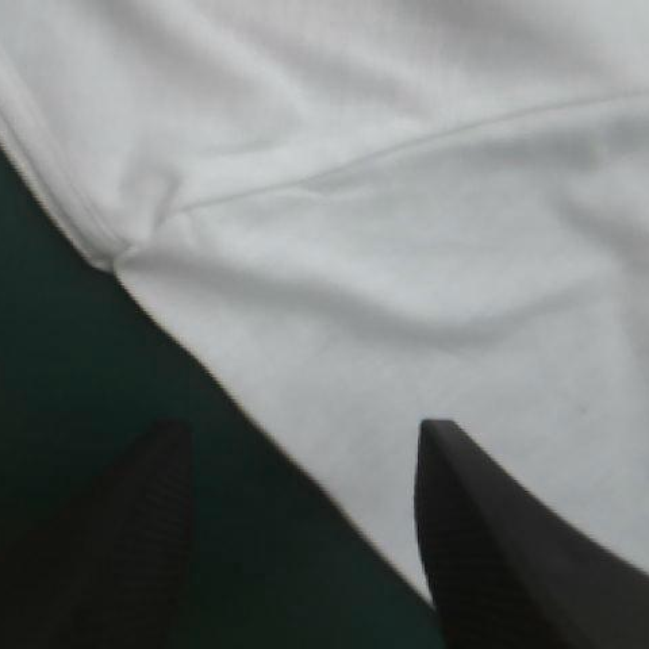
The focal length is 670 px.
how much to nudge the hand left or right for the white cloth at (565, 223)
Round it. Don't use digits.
Right by seven centimetres.

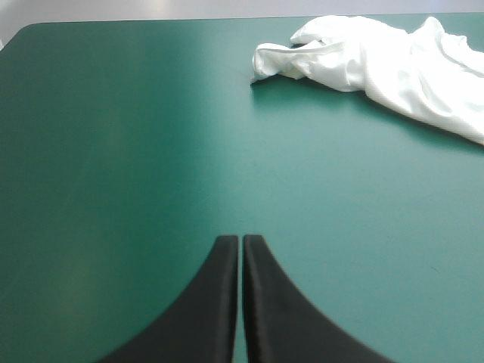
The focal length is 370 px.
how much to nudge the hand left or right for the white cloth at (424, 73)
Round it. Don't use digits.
Right by twenty-three centimetres.

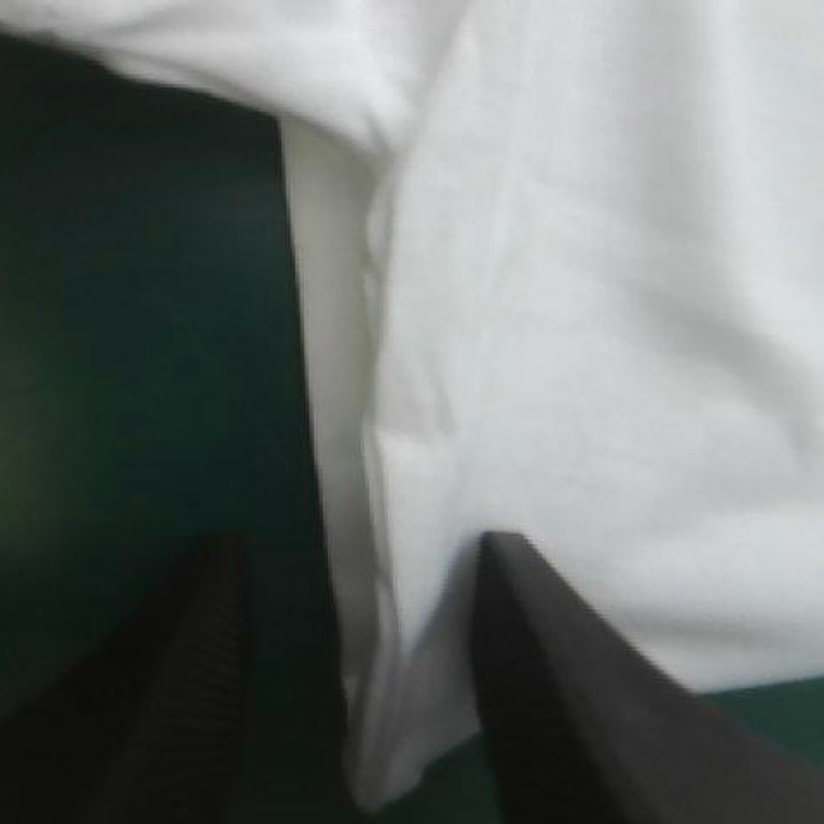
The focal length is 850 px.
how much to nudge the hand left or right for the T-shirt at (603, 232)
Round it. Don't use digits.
Right by three centimetres.

